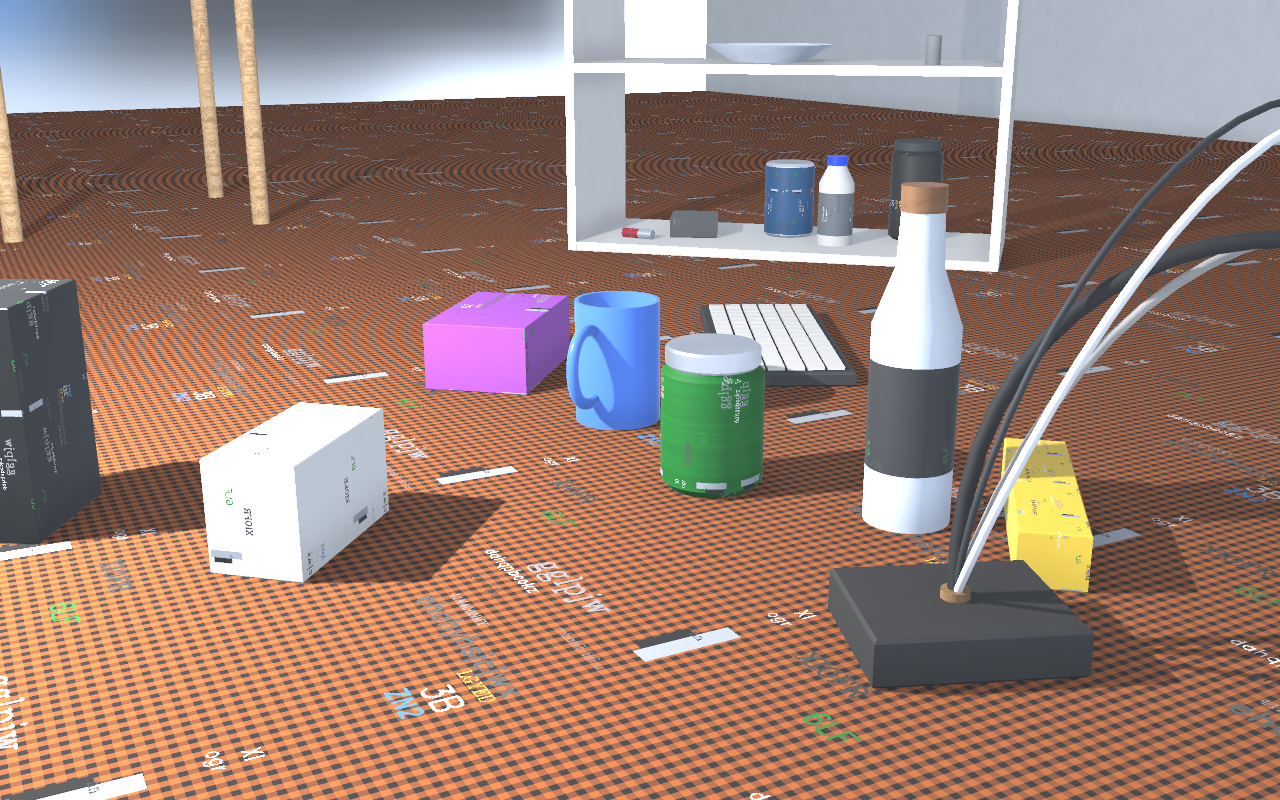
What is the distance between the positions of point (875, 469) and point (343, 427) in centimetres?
35.7

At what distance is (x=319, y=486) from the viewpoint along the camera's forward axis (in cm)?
82.5

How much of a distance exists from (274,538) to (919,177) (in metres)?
1.341

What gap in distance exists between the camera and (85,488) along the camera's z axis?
0.938 metres

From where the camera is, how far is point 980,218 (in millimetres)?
2256

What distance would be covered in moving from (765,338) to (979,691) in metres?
0.706

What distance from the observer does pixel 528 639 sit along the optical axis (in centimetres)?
74.0

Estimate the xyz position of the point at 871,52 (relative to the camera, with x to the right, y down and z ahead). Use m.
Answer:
(0.869, -1.304, 4.938)

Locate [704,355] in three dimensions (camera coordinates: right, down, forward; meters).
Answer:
(0.045, -0.031, 0.924)

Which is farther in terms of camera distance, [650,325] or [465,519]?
[650,325]

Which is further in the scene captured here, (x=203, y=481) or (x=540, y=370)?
(x=540, y=370)

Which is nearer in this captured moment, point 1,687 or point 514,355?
point 1,687

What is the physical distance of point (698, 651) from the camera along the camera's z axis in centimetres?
72.6

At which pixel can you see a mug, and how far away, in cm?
(615,360), 109.4 cm

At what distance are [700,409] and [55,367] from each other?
44.2 cm

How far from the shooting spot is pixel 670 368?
94.9 centimetres

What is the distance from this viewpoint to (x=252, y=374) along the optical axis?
4.217 feet

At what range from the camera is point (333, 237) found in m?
2.074
